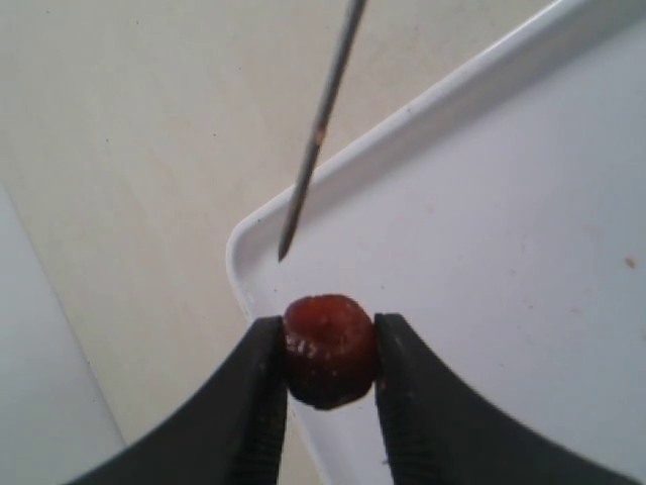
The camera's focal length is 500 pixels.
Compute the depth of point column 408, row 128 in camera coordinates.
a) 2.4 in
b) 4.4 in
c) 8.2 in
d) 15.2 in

c

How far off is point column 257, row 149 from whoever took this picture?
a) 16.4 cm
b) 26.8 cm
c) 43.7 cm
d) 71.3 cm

b

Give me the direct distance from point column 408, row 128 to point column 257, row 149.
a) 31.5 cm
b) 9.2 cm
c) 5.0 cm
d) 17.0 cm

b

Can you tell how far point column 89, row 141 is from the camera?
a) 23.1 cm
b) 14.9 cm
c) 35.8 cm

c

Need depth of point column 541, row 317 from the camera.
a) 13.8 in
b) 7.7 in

b

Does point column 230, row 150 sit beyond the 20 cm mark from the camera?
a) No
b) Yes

b

